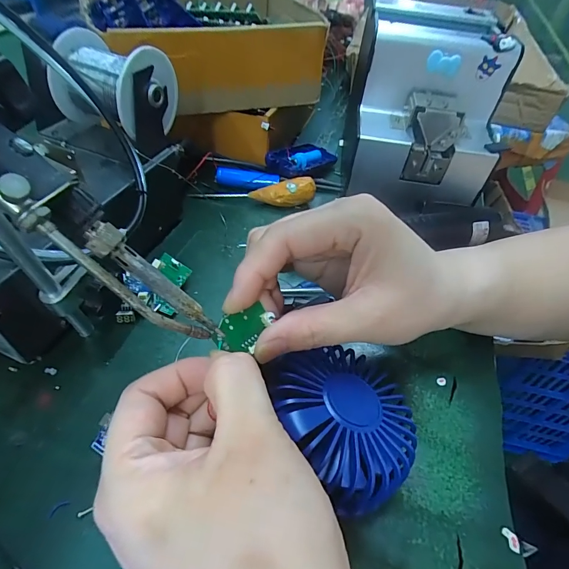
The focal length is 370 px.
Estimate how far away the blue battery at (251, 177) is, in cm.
38.2
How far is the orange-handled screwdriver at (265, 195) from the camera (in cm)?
36.8
